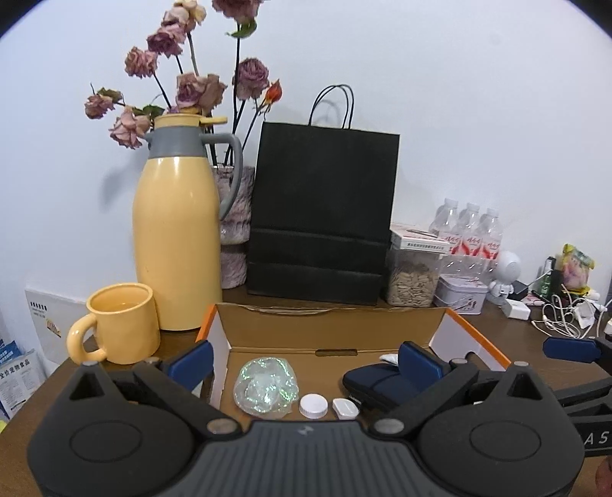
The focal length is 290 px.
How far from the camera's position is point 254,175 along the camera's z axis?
51.1 centimetres

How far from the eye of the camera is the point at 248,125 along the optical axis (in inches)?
21.03

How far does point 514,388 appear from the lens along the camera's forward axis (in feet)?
0.238

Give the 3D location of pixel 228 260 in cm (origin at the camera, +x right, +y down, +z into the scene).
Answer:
(-15.0, -3.0, 53.2)

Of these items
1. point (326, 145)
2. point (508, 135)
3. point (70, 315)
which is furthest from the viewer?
point (70, 315)

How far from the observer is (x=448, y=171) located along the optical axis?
56.3 centimetres

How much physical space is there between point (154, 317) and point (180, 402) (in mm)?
311

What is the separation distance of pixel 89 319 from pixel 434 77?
0.783 meters

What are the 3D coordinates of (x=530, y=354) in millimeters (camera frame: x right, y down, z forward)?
(401, 140, 379)

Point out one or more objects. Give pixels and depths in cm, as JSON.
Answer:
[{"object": "open orange-edged cardboard box", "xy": [329, 337], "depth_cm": 37.0}, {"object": "iridescent crinkled ball", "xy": [266, 386], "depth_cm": 23.9}]

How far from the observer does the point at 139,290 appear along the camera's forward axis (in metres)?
0.347

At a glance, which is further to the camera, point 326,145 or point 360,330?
point 326,145

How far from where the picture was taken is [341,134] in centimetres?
45.5

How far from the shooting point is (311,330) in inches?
14.33

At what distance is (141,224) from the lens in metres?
0.336

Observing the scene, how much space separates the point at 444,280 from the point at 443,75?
480mm

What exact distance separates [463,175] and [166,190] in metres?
0.610

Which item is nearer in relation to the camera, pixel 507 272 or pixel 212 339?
pixel 212 339
